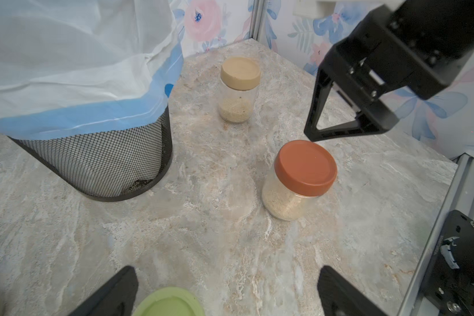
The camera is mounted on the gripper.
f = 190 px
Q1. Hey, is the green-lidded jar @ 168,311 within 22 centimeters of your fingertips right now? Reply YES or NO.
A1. YES

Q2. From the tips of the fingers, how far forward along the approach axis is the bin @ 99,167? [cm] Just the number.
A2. 17

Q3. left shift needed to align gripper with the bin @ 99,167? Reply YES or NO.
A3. YES

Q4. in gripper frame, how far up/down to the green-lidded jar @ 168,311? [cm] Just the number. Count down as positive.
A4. 13

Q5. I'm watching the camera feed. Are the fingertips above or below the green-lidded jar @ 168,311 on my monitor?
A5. above

